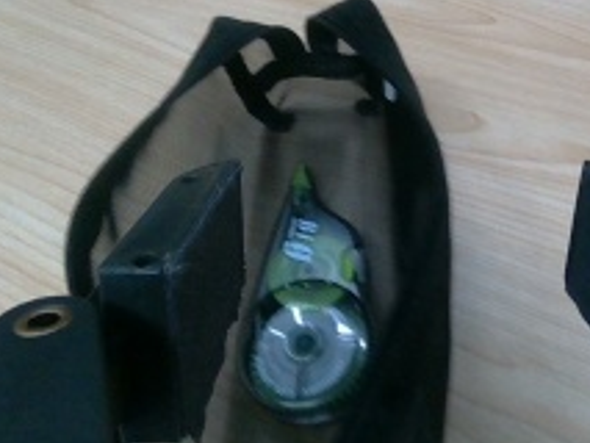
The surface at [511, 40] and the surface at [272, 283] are 16 centimetres apart.
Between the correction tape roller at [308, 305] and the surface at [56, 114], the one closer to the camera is the correction tape roller at [308, 305].
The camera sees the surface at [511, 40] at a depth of 27 centimetres.
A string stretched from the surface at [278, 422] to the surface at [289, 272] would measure 5 centimetres.
